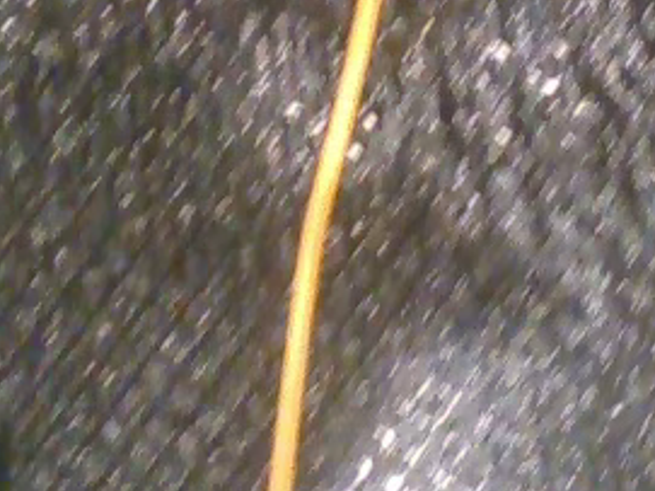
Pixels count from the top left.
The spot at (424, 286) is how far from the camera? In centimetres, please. 38.3
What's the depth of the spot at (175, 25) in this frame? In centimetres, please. 37.9
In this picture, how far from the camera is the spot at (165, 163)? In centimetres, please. 37.9
